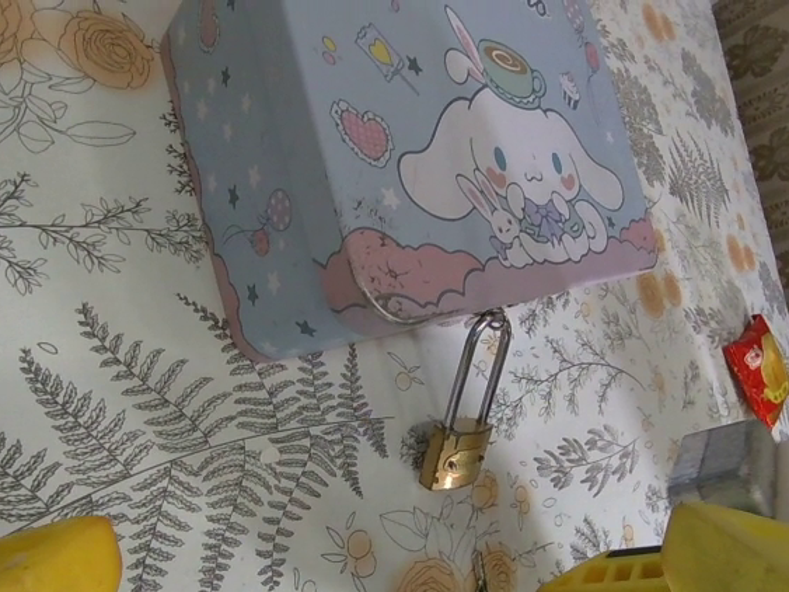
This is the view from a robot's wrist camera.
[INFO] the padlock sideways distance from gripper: 2.7 cm to the right
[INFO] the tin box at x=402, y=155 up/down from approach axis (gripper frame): 5.2 cm up
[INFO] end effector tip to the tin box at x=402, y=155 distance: 9.8 cm
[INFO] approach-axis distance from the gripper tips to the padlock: 10.3 cm
